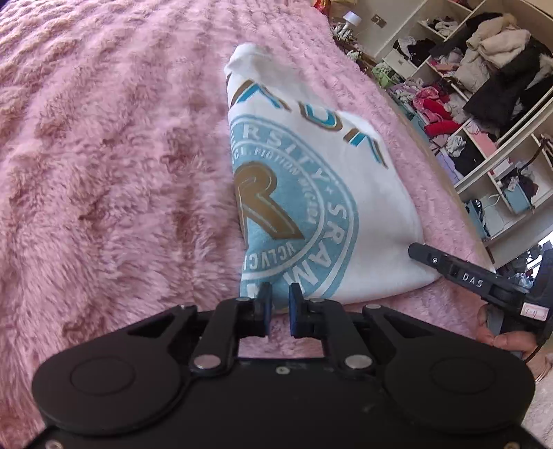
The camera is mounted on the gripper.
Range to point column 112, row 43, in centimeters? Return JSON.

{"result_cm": 19.4}

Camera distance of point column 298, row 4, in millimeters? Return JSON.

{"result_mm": 1019}

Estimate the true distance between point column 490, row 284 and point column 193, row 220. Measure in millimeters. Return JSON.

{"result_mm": 255}

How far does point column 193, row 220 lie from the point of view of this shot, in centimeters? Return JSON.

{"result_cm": 16.3}

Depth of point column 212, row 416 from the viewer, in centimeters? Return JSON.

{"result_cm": 4.1}

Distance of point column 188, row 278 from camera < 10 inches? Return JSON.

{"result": true}

